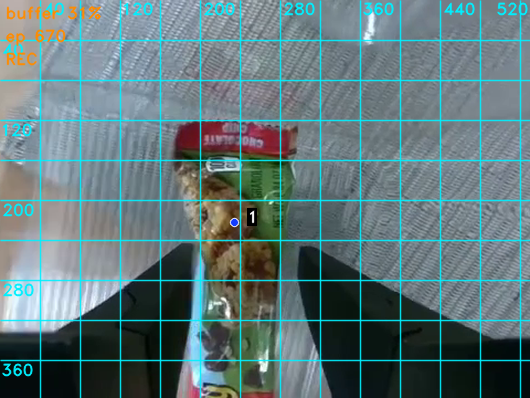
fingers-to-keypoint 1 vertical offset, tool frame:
19 millimetres up
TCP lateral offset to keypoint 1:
6 millimetres left
